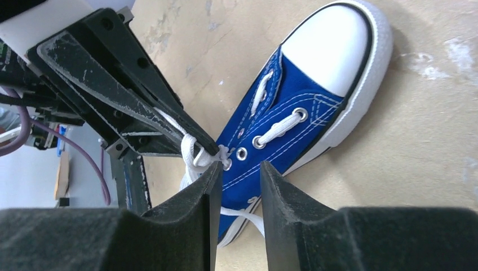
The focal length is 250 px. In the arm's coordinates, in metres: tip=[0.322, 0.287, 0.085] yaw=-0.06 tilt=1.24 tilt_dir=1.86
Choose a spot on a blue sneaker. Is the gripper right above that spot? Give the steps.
Blue sneaker: at (302, 107)
Going straight down, the gripper lands at: (304, 170)
Gap right in the picture ≈ 0.029 m
Gap up in the picture ≈ 0.036 m
Picture right, in the arm's axes = (cos(yaw), sin(yaw)) = (cos(-0.06), sin(-0.06)) = (0.998, -0.060)
Picture up, in the arm's axes = (-sin(yaw), cos(yaw)) = (0.060, 0.998)
Move = gap right × picture right + gap up × picture up = 0.029 × (0.998, -0.060) + 0.036 × (0.060, 0.998) = (0.031, 0.034) m
New position = tip + move = (0.322, 0.287) + (0.031, 0.034) = (0.353, 0.321) m
Length of the move = √(0.031² + 0.034²) = 0.046 m
Lined up (within 0.02 m)? 0.046 ≥ 0.02, so no
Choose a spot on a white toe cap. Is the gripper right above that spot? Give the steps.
White toe cap: at (324, 48)
Going straight down, the gripper lands at: (304, 170)
Gap right in the picture ≈ 0.045 m
Gap up in the picture ≈ 0.071 m
Picture right, in the arm's axes = (cos(yaw), sin(yaw)) = (cos(-0.06), sin(-0.06)) = (0.998, -0.060)
Picture up, in the arm's axes = (-sin(yaw), cos(yaw)) = (0.060, 0.998)
Move = gap right × picture right + gap up × picture up = 0.045 × (0.998, -0.060) + 0.071 × (0.060, 0.998) = (0.049, 0.068) m
New position = tip + move = (0.322, 0.287) + (0.049, 0.068) = (0.371, 0.355) m
Length of the move = √(0.049² + 0.068²) = 0.084 m
Lined up (within 0.02 m)? 0.084 ≥ 0.02, so no
